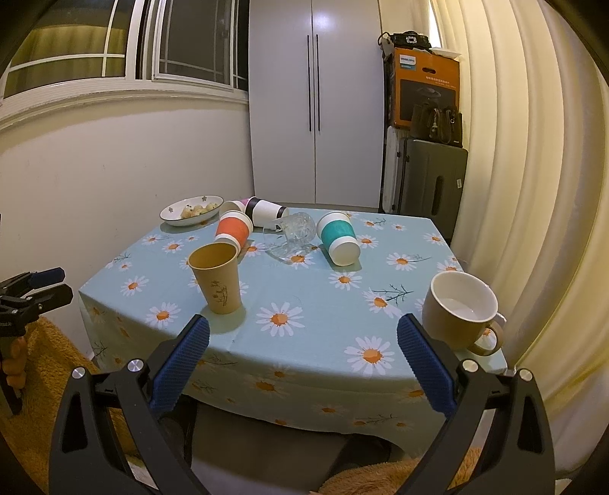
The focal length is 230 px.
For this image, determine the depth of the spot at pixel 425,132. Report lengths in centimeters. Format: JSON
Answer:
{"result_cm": 99.9}
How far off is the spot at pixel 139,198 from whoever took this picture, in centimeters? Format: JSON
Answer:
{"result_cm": 77.8}
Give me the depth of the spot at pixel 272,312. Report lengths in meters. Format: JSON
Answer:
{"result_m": 0.326}
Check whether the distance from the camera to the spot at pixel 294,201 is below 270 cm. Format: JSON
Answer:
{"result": true}
